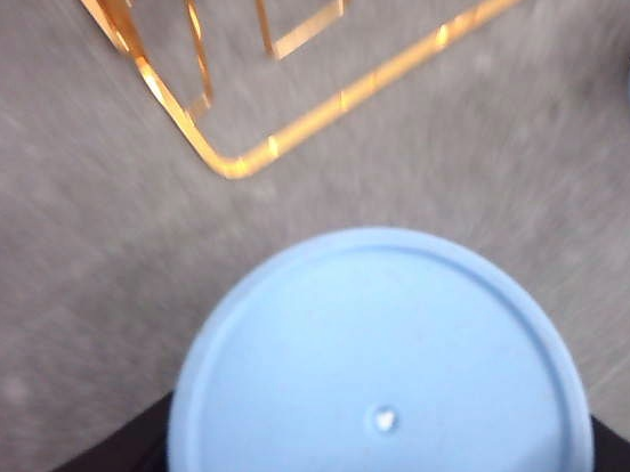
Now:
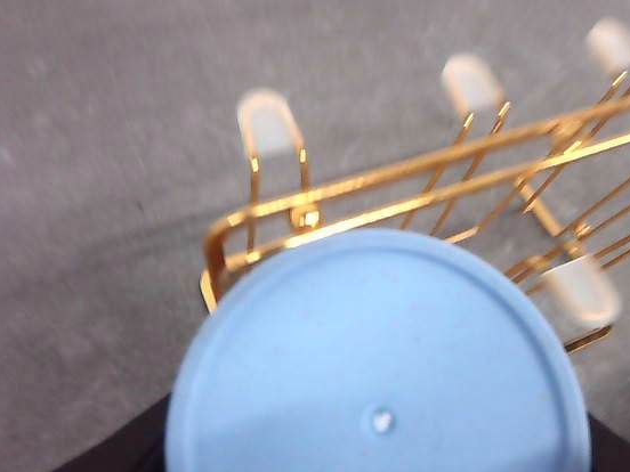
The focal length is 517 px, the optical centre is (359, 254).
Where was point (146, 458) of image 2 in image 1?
on the gripper
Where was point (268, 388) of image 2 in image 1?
moved
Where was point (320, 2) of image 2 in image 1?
out of view
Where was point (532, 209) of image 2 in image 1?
out of view
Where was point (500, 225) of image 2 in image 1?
out of view
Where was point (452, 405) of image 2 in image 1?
moved
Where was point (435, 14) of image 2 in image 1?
out of view
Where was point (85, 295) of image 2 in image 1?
out of view
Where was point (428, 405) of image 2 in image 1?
moved
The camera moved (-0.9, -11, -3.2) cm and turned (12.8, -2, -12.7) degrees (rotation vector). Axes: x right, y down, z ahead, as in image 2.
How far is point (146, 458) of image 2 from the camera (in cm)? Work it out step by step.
In image 1: it moves with the camera, so can't triangulate
Estimated depth ≈ 7.7 cm
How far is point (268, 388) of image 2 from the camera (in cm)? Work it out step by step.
In image 1: it moved, so can't triangulate
Estimated depth ≈ 7.4 cm
